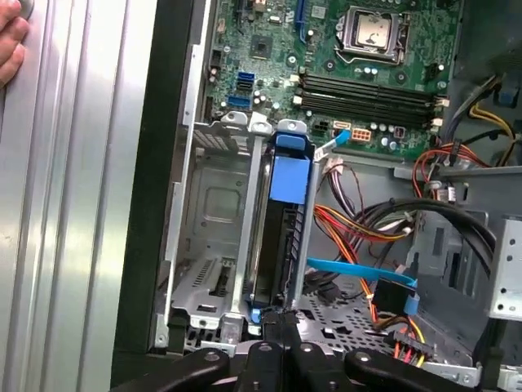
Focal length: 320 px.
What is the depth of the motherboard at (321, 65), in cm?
32.9
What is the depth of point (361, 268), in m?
0.233
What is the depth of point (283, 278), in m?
0.199
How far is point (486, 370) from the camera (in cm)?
19.1
